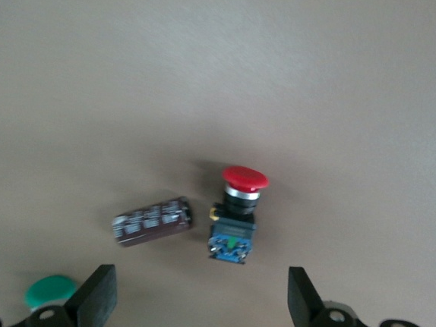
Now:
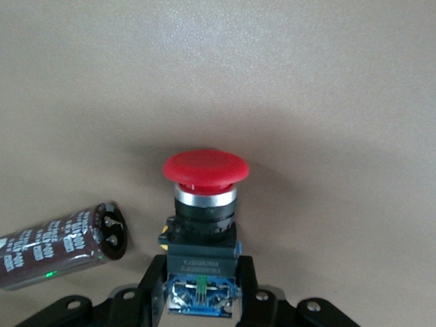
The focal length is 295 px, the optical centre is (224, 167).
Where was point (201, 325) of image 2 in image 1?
[232, 275]
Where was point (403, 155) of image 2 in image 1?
[354, 172]
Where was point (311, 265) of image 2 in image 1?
[301, 236]
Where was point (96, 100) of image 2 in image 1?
[180, 136]
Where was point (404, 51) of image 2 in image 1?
[354, 116]
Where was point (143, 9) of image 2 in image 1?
[212, 87]
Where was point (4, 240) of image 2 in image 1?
[123, 216]
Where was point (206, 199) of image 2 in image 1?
[243, 194]
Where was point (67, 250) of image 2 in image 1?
[164, 222]
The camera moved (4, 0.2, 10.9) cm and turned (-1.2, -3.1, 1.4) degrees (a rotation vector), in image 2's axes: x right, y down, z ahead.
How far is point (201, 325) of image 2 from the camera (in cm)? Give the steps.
In image 1: (232, 275)
Lens distortion: small
With the camera's turn undone = (232, 275) rotated by (1.2, 3.1, -1.4) degrees = (250, 268)
Disparity in y = 268 - 325 = -57 px
Pixels from centre = 268 - 167 = 101 px
Depth = (focal length * move down - pixels from centre * move ahead) / disparity = (295 * 0.2 - 101 * 10.9) / (-57) = (59 - 1100.9) / (-57) = -1041.9 / (-57) = 18.3 cm
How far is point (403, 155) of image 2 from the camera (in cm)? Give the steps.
In image 1: (354, 172)
Lens distortion: small
With the camera's turn undone = (354, 172) rotated by (1.2, 3.1, -1.4) degrees = (374, 162)
Disparity in x = 374 - 403 = -29 px
Pixels from centre = 374 - 224 = 150 px
Depth = (focal length * move right - pixels from centre * move ahead) / disparity = (295 * 4 - 150 * 10.9) / (-29) = (1180 - 1635) / (-29) = -455 / (-29) = 15.7 cm
